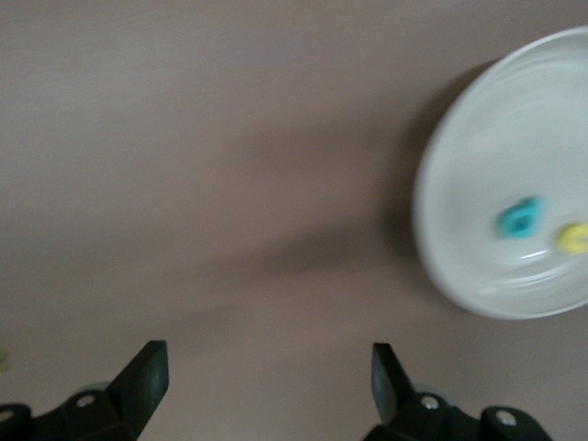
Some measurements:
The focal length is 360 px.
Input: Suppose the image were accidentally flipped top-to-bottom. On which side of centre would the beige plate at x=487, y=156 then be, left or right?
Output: right
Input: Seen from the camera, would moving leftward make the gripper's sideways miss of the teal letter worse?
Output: yes
